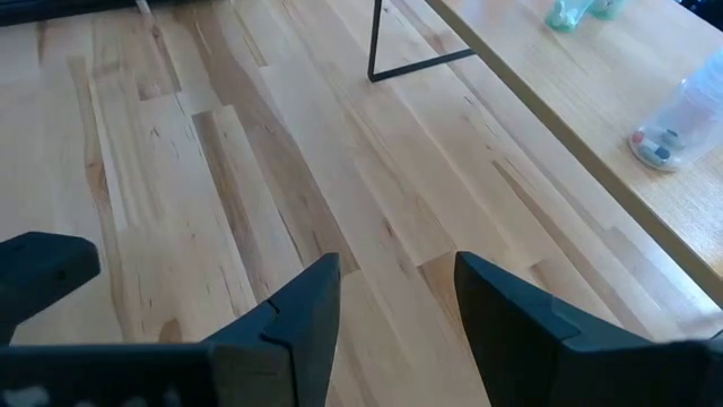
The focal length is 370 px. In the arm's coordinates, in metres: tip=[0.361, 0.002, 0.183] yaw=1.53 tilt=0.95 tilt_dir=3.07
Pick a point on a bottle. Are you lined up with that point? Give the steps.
Bottle: pixel (679, 135)
Spot straight below the gripper: (368, 372)
Error right in the picture ≈ 0.151 m
Error up in the picture ≈ 0.090 m
Picture right, in the arm's axes = (cos(yaw), sin(yaw)) = (cos(1.53), sin(1.53)) = (0.041, 0.999)
Picture up, in the arm's axes = (-sin(yaw), cos(yaw)) = (-0.999, 0.041)
Move = error right × picture right + error up × picture up = 0.151 × (0.041, 0.999) + 0.090 × (-0.999, 0.041) = (-0.084, 0.155) m
Goal = tip + move = (0.361, 0.002) + (-0.084, 0.155) = (0.277, 0.157) m
Distance to move = √((-0.084)² + 0.155²) = 0.176 m
Lined up (within 0.02 m)? 0.176 ≥ 0.02, so no
